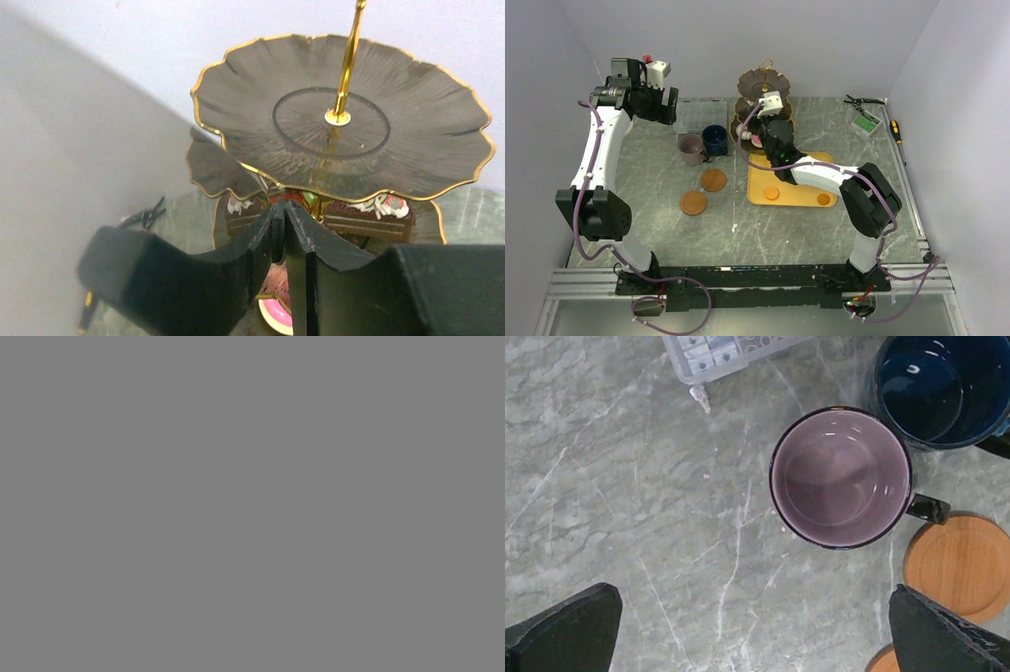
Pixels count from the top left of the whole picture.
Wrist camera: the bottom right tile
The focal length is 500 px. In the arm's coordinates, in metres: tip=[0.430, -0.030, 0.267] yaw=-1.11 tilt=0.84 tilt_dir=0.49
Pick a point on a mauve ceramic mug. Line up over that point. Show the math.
Mauve ceramic mug: pixel (841, 480)
Going straight down, the gripper lands at: (772, 541)
Gap right in the picture ≈ 0.054 m
Gap up in the picture ≈ 0.049 m
Picture right, in the arm's axes = (cos(yaw), sin(yaw)) = (cos(-1.11), sin(-1.11)) = (0.445, -0.896)
Picture up, in the arm's axes = (-sin(yaw), cos(yaw)) = (0.896, 0.445)
Move = gap right * picture right + gap up * picture up = 0.054 * (0.445, -0.896) + 0.049 * (0.896, 0.445) = (0.068, -0.027) m
New position = tip + move = (0.430, -0.030) + (0.068, -0.027) = (0.498, -0.057) m
Length of the move = sqrt(0.068^2 + (-0.027)^2) = 0.073 m
Lined up before moving (within 0.02 m)? 0.073 >= 0.02, so no
